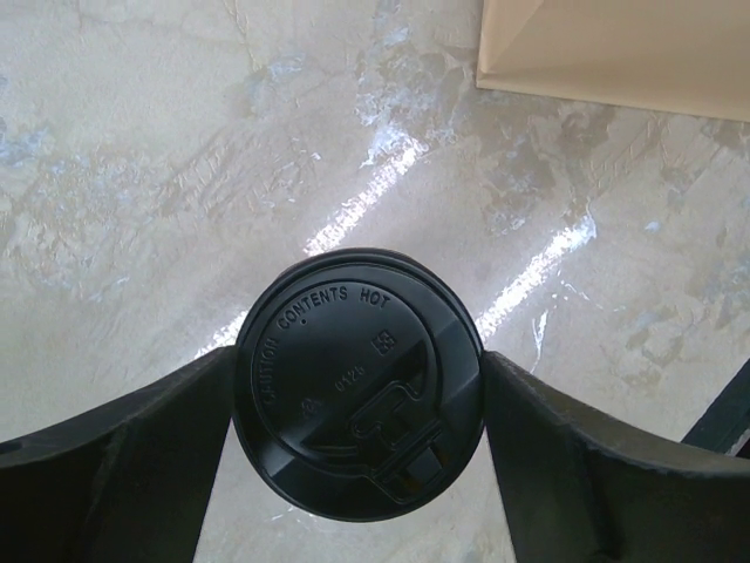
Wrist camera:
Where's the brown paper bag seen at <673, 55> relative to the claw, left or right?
Right

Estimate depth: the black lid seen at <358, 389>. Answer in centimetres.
13.8 cm

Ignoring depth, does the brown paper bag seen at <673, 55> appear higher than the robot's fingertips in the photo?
Yes

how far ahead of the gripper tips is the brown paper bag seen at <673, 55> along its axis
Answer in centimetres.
15.8 cm

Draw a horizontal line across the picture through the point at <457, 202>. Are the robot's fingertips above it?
No

